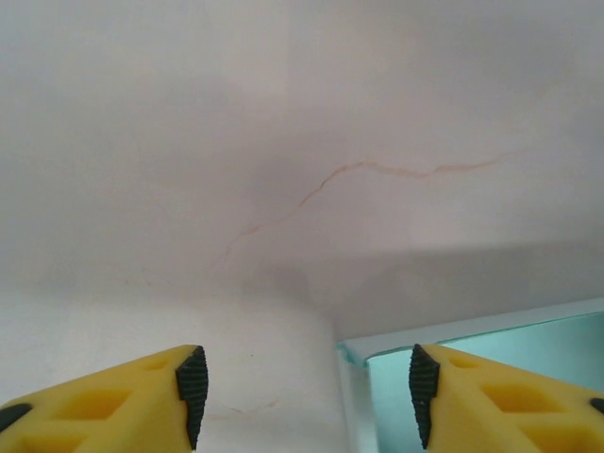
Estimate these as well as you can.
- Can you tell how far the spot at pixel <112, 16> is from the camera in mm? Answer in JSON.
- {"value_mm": 171}
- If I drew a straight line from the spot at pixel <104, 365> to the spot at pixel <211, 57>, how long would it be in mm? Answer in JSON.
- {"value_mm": 142}
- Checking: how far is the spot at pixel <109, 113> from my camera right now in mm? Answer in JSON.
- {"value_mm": 164}
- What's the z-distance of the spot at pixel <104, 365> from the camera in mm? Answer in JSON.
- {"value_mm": 147}
